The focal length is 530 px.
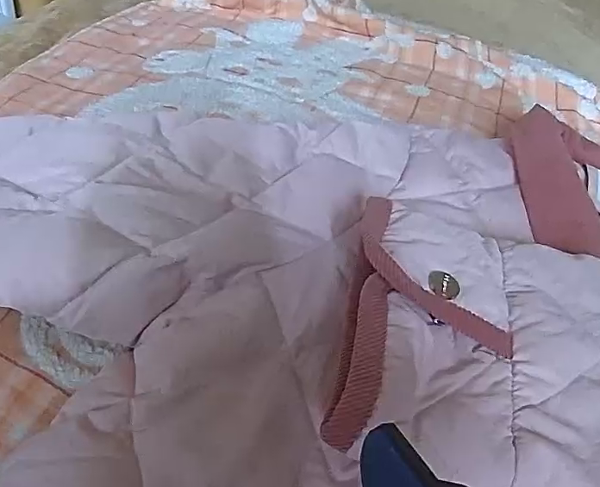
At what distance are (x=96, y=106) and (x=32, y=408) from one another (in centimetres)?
26.5

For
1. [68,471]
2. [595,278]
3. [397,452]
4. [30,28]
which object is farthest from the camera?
[30,28]

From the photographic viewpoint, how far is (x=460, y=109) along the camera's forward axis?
0.462 meters

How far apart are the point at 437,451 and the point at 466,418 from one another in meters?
0.019

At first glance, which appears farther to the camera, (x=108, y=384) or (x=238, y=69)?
(x=238, y=69)

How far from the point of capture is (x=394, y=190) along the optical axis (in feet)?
1.043

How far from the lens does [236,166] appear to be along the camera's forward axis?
306 mm

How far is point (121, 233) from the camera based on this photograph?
0.796 ft

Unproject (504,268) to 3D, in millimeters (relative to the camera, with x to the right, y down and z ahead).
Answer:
(102, 10, 247)

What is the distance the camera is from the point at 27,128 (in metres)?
0.314

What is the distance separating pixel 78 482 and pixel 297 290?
0.130m

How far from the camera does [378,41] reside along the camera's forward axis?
1.759 feet

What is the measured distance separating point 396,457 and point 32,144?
293 mm

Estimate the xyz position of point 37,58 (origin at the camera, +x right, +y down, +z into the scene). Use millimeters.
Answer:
(-241, -186, 445)

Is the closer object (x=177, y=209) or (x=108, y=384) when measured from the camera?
(x=108, y=384)

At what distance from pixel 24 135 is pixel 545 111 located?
0.393 metres

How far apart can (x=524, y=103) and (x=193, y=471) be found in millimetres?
457

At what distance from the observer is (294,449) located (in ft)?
0.642

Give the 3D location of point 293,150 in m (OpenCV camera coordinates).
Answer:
(-0.003, -0.057, 0.328)

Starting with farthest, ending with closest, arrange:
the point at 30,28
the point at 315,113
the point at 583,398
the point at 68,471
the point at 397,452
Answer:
the point at 30,28 > the point at 315,113 > the point at 583,398 > the point at 68,471 > the point at 397,452

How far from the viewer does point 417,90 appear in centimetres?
47.9

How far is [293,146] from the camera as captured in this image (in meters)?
0.331

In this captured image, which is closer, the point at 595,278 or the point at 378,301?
the point at 378,301
